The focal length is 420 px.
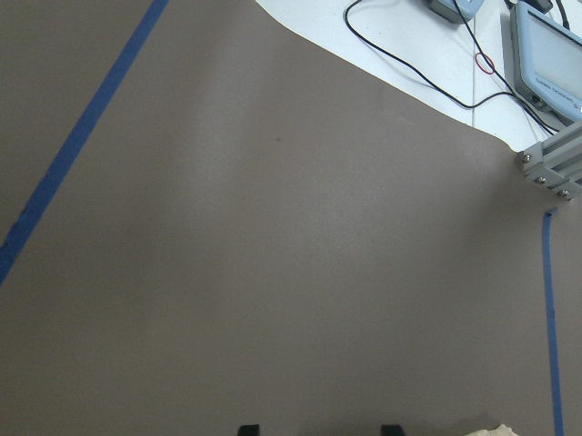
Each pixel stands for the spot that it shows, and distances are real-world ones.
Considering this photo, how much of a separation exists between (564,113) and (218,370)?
0.702 m

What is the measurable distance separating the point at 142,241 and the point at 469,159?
0.308 metres

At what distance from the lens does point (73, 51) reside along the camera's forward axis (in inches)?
11.00

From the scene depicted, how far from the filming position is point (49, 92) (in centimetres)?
26.2

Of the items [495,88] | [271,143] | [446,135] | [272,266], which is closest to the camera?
[272,266]

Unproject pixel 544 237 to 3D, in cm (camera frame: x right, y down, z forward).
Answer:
(24.3, 1.6, 40.6)

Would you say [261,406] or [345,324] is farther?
[345,324]

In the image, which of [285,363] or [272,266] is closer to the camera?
[285,363]

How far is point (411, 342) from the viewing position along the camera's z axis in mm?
301

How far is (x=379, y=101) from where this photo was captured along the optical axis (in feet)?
1.263

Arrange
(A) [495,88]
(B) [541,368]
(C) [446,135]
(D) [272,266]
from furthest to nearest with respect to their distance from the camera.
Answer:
(A) [495,88]
(C) [446,135]
(B) [541,368]
(D) [272,266]

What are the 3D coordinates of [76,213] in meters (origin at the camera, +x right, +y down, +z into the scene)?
(-0.123, -0.004, 0.242)

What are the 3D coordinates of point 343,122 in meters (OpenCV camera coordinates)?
(0.044, -0.083, 0.356)

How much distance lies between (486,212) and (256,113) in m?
0.226

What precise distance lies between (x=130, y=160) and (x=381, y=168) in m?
0.197

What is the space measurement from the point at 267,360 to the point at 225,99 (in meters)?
0.188

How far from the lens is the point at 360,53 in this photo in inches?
22.39

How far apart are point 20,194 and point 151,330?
104 mm

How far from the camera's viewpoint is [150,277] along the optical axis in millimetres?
245

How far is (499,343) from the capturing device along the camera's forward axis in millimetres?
334

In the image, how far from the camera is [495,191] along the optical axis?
0.402m

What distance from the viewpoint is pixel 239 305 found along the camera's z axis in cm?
26.1

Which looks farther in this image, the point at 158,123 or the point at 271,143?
the point at 271,143
